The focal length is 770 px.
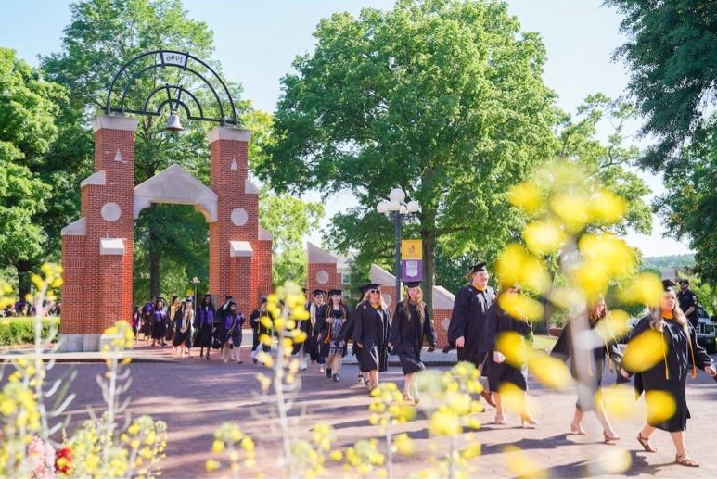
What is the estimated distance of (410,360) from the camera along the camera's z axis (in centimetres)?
1162

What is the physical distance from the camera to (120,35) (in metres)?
35.2

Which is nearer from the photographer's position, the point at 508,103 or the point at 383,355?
the point at 383,355

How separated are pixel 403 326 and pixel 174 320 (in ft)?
48.2

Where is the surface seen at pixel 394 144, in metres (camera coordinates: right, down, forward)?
(1.27, -3.35, 26.87)

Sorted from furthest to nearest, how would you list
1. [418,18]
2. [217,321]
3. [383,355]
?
[418,18]
[217,321]
[383,355]

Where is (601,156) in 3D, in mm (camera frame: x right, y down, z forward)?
(12496, -4293, 39386)

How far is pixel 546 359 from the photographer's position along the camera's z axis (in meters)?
4.89

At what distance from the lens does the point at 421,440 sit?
8.38 m

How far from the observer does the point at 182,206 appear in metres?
35.7

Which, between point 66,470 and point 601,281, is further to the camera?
point 66,470

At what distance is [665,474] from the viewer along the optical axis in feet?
23.1

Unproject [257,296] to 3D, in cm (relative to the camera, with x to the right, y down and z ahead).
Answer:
(-341, 191, 2585)

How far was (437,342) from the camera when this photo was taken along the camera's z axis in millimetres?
25142

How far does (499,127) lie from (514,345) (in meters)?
20.7

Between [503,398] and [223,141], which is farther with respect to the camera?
[223,141]

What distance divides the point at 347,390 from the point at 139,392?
11.6 ft

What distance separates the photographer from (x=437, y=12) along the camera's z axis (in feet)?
104

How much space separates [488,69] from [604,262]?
2743 cm

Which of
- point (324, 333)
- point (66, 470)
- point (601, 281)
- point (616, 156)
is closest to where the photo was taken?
point (601, 281)

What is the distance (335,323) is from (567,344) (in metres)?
6.86

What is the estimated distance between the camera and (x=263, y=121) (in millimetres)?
43061

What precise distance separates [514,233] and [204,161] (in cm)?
1469
